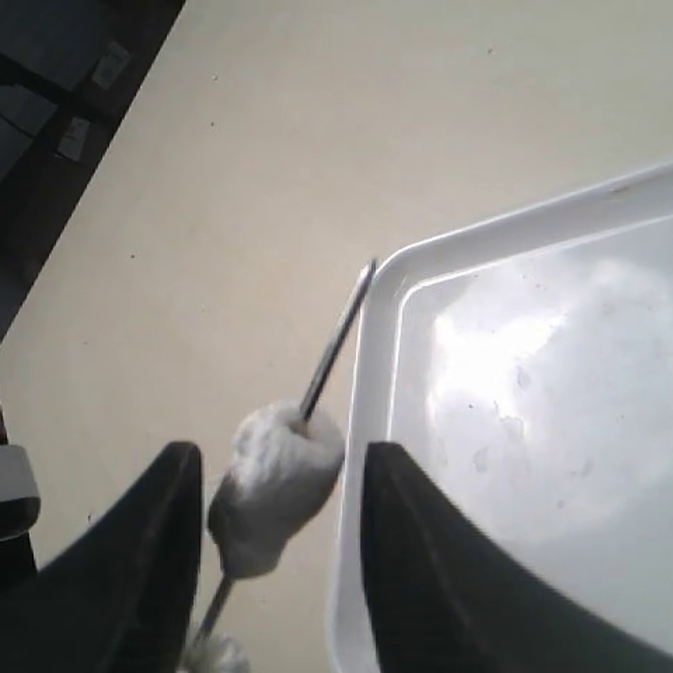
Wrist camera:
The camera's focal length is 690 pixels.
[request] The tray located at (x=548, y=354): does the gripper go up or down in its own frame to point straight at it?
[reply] down
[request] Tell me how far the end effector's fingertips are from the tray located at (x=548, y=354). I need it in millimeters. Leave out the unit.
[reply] 172
